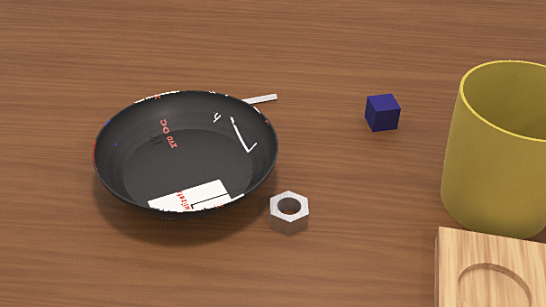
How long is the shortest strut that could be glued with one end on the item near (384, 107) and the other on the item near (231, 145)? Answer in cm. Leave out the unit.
8.8
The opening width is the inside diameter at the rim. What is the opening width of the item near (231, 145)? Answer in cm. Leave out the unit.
12.9
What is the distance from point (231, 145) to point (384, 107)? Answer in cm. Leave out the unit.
12.5
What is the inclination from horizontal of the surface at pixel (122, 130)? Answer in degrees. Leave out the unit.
55
